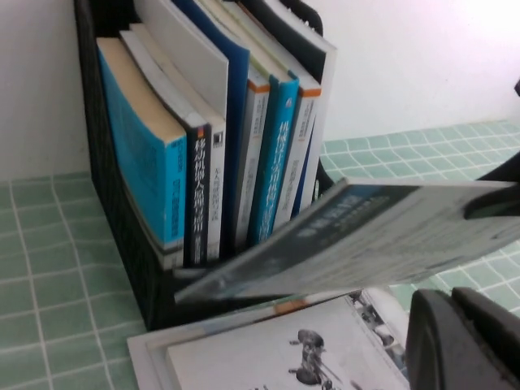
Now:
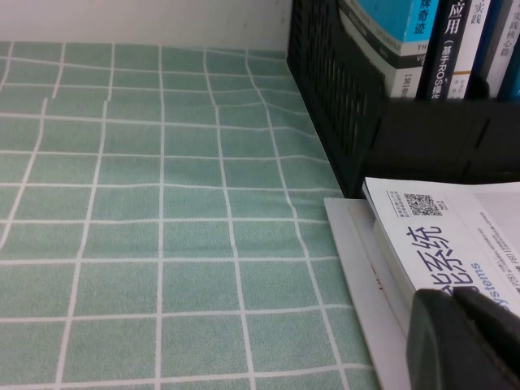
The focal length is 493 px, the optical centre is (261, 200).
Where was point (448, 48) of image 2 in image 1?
[198, 237]
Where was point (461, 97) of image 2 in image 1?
[217, 255]
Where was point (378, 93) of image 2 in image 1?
[154, 268]
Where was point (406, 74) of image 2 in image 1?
[172, 256]
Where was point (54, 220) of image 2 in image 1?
out of view
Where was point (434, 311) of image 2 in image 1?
on the gripper
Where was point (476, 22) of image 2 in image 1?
[214, 218]
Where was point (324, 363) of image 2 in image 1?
out of view
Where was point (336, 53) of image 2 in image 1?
[125, 213]
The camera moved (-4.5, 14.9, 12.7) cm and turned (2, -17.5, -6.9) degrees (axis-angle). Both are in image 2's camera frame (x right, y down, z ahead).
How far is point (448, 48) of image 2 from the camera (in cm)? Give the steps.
Match in image 1: (198, 237)
Lens distortion: small
Without the rotation = (198, 237) rotated by (-2, 17.5, 6.9) degrees = (344, 256)
Disparity in y = 256 − 48 = 208 px
Pixels from centre = 256 − 200 = 56 px
Depth = (focal length × move down − pixels from centre × move ahead) / disparity = (493 × 14.9 − 56 × 12.7) / 208 = (7345.7 − 711.2) / 208 = 6634.5 / 208 = 31.9 cm
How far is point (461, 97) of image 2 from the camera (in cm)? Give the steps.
Match in image 1: (217, 255)
Lens distortion: small
Without the rotation = (217, 255) rotated by (-2, 17.5, 6.9) degrees = (362, 277)
Disparity in y = 277 − 97 = 180 px
Pixels from centre = 277 − 200 = 77 px
Depth = (focal length × move down − pixels from centre × move ahead) / disparity = (493 × 14.9 − 77 × 12.7) / 180 = (7345.7 − 977.9) / 180 = 6367.8 / 180 = 35.4 cm
